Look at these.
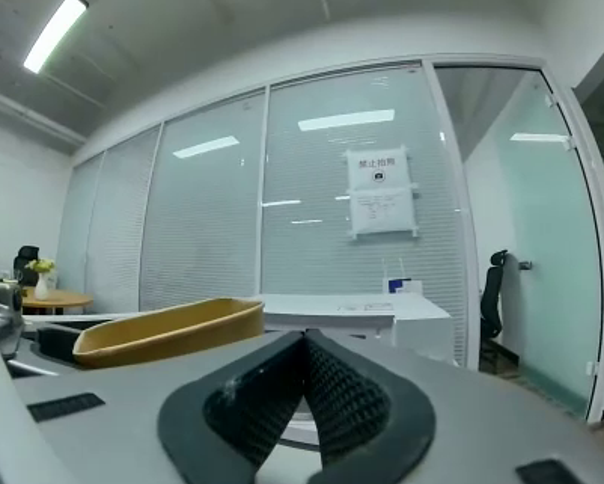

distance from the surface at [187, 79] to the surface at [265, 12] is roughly 3 ft
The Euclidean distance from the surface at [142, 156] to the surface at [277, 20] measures 6 ft.
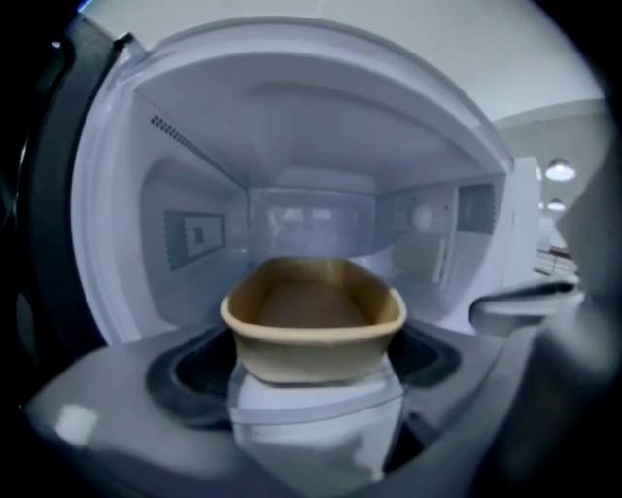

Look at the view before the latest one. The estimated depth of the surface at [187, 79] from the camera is 6 ft.
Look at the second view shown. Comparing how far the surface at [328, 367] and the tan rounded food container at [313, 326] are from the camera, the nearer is the surface at [328, 367].
